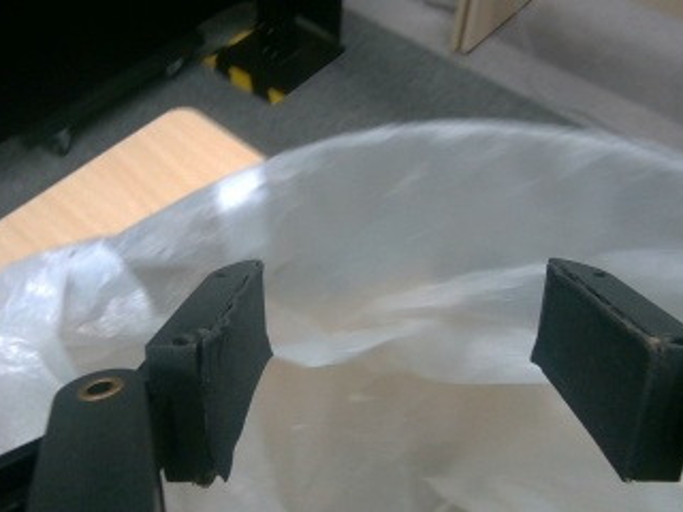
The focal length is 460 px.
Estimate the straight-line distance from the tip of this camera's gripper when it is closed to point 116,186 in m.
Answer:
0.394

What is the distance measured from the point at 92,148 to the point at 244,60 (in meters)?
0.515

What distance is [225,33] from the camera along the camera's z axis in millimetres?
1489

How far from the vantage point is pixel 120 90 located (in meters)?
1.325

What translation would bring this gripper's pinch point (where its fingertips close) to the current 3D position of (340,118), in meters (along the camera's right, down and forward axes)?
(-0.015, -0.413, 1.252)

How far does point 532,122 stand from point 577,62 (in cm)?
35.7

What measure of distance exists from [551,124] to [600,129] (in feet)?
0.474

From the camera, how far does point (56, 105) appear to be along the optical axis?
4.011 feet

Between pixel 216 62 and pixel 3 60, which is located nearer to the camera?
pixel 3 60

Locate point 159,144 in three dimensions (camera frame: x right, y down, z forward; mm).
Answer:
(-178, -109, 459)

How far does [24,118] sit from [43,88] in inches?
3.59

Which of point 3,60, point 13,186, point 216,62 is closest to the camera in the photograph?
point 3,60

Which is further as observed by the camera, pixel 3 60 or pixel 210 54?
pixel 210 54

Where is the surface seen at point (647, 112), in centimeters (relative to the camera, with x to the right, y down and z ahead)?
(93.7, -44.0, 137.1)

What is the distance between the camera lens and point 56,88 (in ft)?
3.909

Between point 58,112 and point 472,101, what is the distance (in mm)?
1157

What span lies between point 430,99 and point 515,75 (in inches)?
12.20

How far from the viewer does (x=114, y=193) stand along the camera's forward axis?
427 millimetres

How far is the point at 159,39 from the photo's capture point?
4.352ft

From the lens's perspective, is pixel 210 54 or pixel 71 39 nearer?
pixel 71 39

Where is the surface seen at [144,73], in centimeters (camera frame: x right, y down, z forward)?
(-56.1, -52.1, 134.0)

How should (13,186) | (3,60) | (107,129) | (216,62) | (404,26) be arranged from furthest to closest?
(404,26) → (216,62) → (107,129) → (13,186) → (3,60)

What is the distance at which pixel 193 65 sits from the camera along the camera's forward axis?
1494 millimetres

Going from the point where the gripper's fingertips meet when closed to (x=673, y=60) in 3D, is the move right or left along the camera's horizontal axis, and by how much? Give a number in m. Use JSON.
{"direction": "right", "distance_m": 1.101}

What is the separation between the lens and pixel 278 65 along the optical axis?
1442mm

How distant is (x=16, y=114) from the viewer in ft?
3.804
